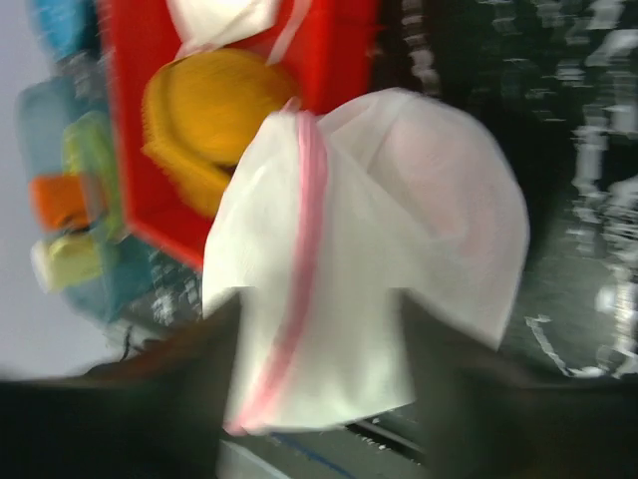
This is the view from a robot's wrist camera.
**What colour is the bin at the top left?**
Red

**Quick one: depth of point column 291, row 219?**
5.7 inches

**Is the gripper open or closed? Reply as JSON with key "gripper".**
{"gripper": "open"}

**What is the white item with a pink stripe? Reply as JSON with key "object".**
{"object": "fabric pouch or bag"}

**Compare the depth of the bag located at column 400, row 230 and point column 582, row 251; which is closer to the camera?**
the bag located at column 400, row 230

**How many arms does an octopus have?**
Eight arms

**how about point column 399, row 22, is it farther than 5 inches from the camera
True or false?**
true

